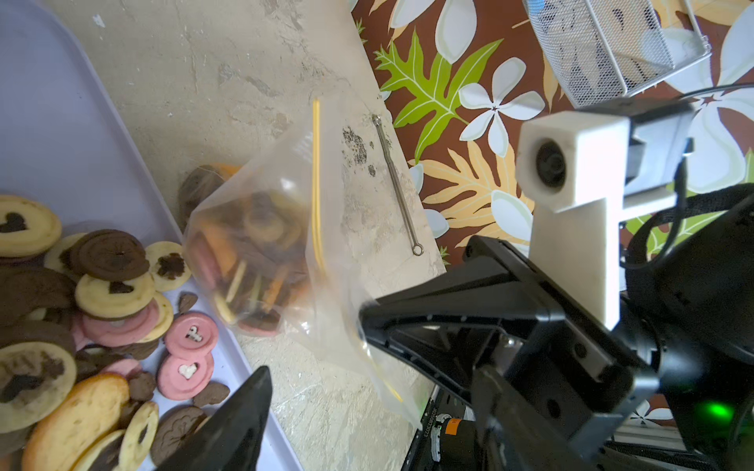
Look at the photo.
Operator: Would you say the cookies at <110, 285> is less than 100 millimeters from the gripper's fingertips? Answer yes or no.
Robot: no
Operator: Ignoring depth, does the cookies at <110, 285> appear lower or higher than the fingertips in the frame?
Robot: higher
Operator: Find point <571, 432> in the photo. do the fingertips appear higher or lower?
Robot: higher
